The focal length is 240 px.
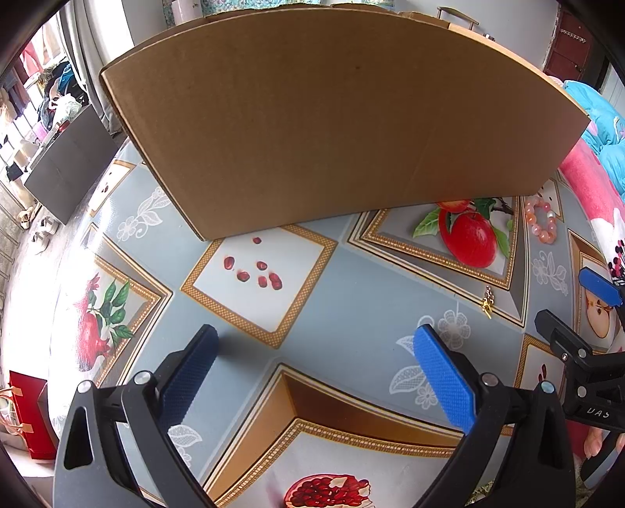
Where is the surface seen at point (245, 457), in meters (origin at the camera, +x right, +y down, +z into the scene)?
(-0.033, 0.094, 0.085)

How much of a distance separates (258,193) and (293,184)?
1.7cm

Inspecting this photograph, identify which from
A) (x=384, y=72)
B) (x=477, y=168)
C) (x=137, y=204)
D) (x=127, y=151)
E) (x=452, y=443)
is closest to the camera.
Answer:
(x=384, y=72)

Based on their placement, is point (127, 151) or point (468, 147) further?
point (127, 151)

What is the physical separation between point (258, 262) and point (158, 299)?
0.220 ft

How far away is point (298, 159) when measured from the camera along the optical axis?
0.094 metres

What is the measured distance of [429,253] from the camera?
0.429 feet

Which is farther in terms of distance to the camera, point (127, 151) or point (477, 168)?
point (127, 151)

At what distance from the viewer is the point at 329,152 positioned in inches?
3.65

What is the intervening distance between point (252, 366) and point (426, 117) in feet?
0.452

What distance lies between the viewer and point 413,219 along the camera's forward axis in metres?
0.141

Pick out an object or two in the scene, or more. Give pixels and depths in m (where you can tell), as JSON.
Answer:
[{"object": "box", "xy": [336, 125], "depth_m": 0.080}, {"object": "dark cabinet", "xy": [70, 163]}, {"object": "red bag", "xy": [29, 414]}]

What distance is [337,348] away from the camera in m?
0.110

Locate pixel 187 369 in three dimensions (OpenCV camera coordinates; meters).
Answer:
(-0.048, 0.040, 0.076)

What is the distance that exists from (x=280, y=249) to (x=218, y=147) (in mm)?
68

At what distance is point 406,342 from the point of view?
110mm

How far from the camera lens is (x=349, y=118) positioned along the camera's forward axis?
7.7 centimetres

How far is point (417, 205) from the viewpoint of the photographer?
146 mm
